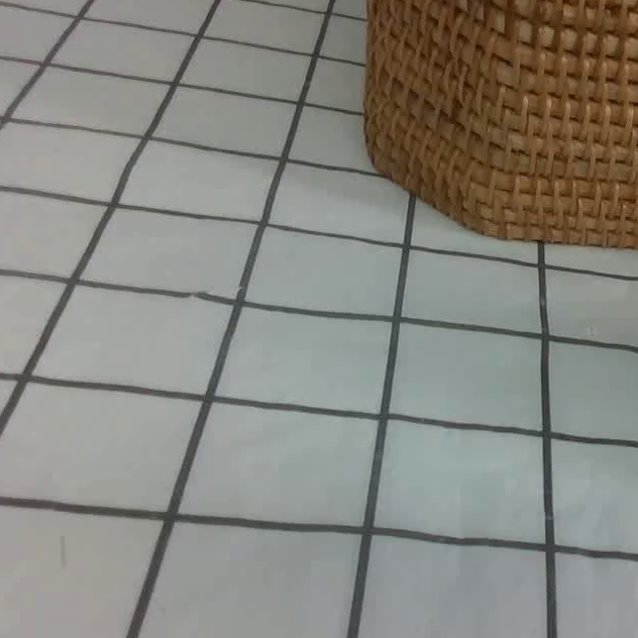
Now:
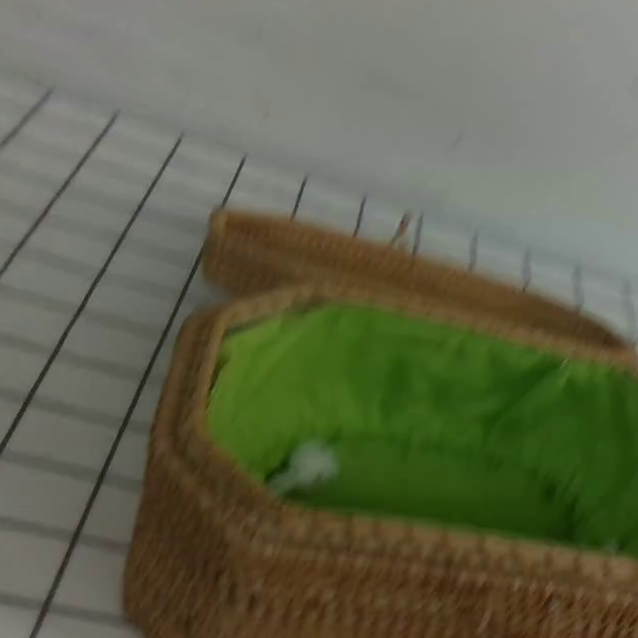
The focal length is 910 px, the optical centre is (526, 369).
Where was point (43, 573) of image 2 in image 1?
[274, 134]
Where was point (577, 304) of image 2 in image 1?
out of view
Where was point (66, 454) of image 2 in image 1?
[268, 44]
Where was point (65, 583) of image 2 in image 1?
[299, 140]
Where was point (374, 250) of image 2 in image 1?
out of view
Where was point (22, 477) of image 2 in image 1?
[231, 54]
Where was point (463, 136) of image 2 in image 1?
out of view
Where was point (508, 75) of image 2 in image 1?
out of view
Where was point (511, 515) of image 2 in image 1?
out of view
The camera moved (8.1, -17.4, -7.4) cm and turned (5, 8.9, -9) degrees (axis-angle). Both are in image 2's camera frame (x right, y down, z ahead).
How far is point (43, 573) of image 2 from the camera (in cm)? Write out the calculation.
Match in image 1: (274, 134)
Lens distortion: small
With the camera's turn undone = (274, 134) rotated by (-5, -8.9, 9) degrees = (157, 158)
Disparity in y = 158 - 573 = -415 px
Pixels from centre = 158 - 369 = -211 px
Depth = (focal length × move down - pixels from centre × move ahead) / disparity = (910 × (-17.4) - (-211) × (-7.4)) / (-415) = (-15834 - 1561.4) / (-415) = -17395.4 / (-415) = 41.9 cm
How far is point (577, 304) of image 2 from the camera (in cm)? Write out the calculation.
Match in image 1: out of view, so can't triangulate
Estimated depth ≈ 77.7 cm
